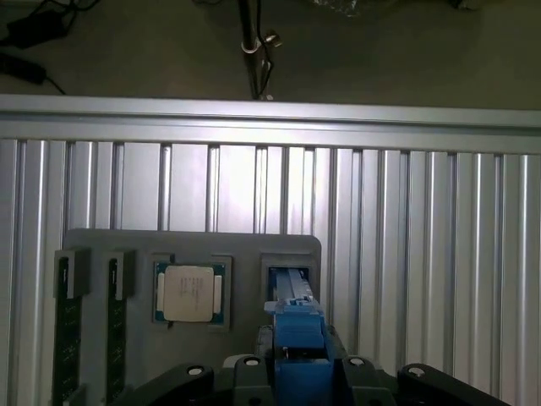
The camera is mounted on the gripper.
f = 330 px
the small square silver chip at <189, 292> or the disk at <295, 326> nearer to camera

disk

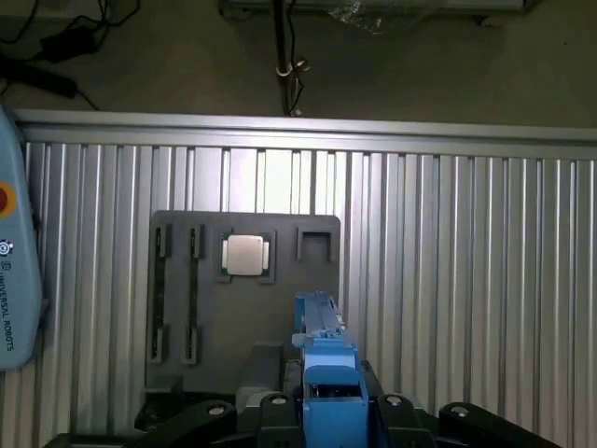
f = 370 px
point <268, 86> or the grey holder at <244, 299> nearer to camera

grey holder at <244, 299>

